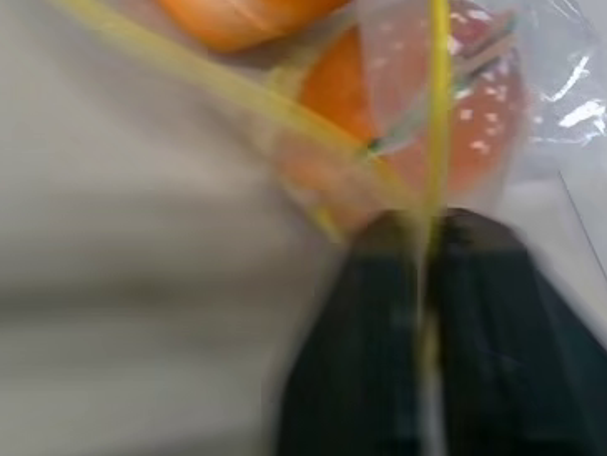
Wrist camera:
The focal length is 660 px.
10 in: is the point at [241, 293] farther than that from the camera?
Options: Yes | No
No
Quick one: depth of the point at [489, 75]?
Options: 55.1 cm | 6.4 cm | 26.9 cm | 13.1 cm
13.1 cm
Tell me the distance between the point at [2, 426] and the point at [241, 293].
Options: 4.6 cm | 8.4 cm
4.6 cm
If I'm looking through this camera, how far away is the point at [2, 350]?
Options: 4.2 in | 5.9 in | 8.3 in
4.2 in
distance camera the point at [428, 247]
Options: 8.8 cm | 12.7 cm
8.8 cm
